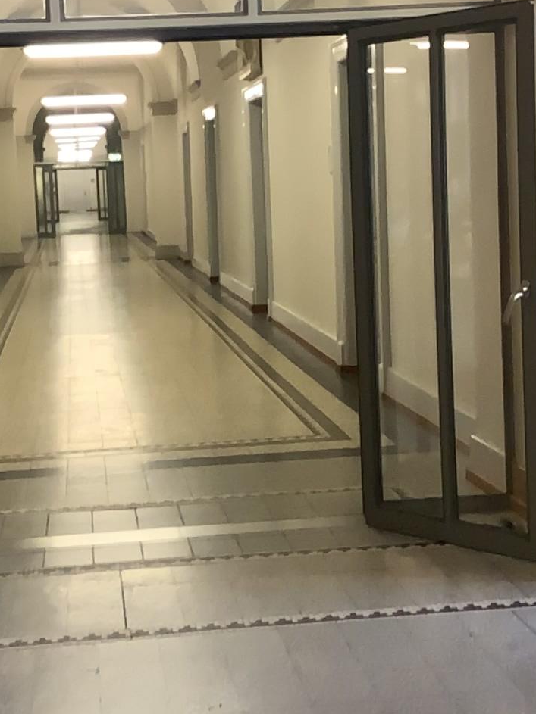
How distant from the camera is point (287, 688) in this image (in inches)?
143

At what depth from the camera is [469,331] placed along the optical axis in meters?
4.82

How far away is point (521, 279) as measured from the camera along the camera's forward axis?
4557 millimetres

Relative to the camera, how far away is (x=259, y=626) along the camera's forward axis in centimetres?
412

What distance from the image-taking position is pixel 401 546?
4865 millimetres

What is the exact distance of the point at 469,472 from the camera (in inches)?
194

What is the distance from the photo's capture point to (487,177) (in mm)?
4669
